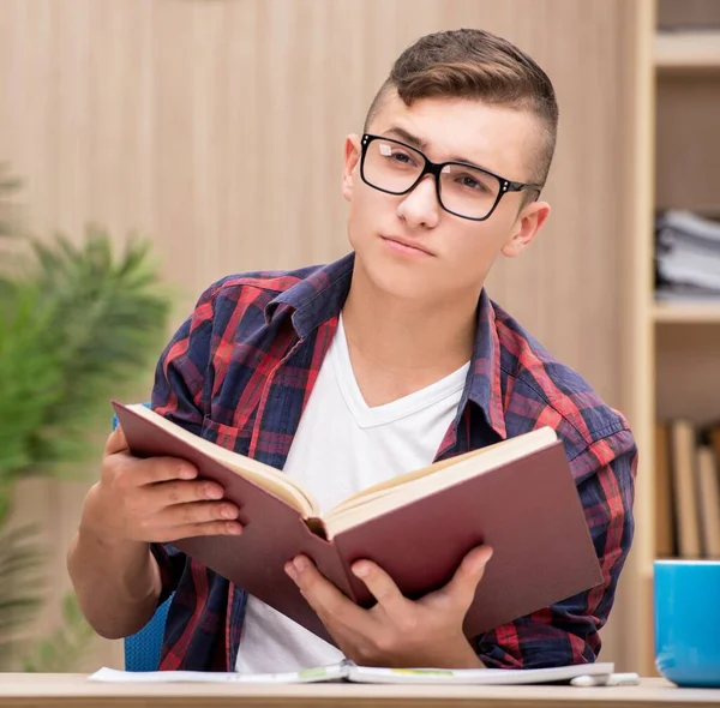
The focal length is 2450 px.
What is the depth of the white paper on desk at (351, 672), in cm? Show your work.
Edge pixels: (96, 672), (613, 672)
Actual size ≈ 37.9 cm
Apparent size = 613 − 96 = 517 px
Depth = focal length × actual size ÷ apparent size = 2450 × 37.9 ÷ 517 = 179.6 cm
